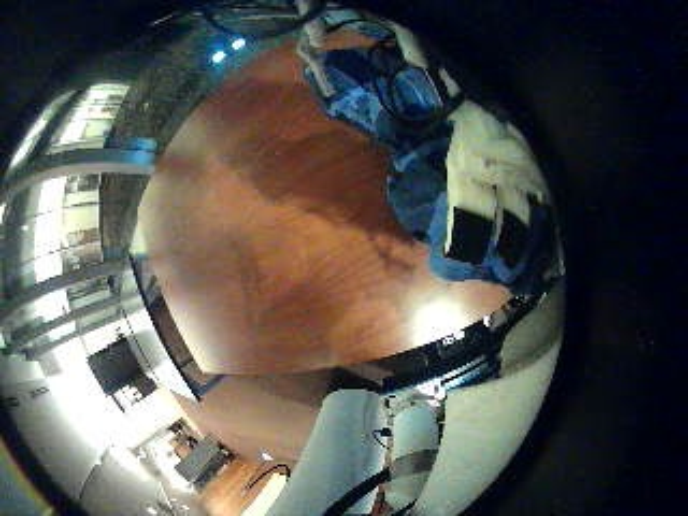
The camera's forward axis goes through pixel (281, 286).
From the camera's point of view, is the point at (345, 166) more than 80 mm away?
yes
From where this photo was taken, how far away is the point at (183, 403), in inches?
132.3 in
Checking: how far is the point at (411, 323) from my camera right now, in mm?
161 mm
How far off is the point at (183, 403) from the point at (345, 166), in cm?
537.2 cm
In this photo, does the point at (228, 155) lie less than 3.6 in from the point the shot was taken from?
no
